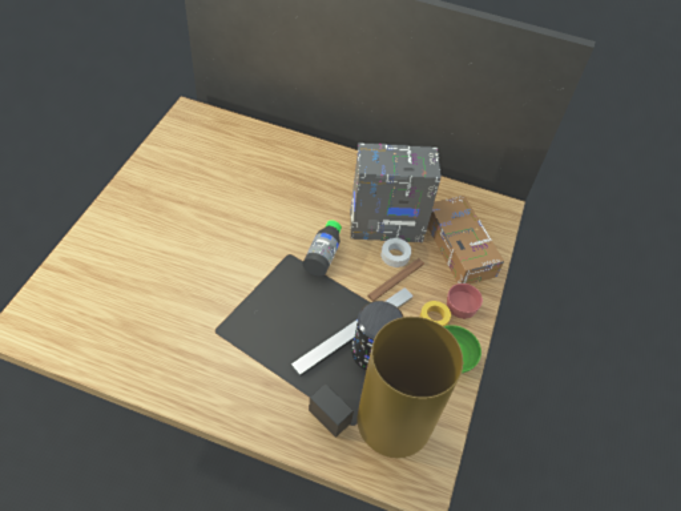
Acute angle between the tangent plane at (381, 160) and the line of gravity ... 90°
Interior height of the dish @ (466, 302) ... 2.0 cm
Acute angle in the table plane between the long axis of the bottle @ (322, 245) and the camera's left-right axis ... 71°
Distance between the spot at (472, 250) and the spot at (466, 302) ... 9.6 cm
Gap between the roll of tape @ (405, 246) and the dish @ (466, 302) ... 9.9 cm
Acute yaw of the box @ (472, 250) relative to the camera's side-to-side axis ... 71°
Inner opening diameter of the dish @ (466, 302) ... 5.9 cm
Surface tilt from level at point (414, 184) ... 90°
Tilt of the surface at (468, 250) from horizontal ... 0°
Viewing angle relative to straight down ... 38°
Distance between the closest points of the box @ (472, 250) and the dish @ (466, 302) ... 1.0 cm
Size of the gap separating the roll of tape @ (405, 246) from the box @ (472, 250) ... 6.0 cm
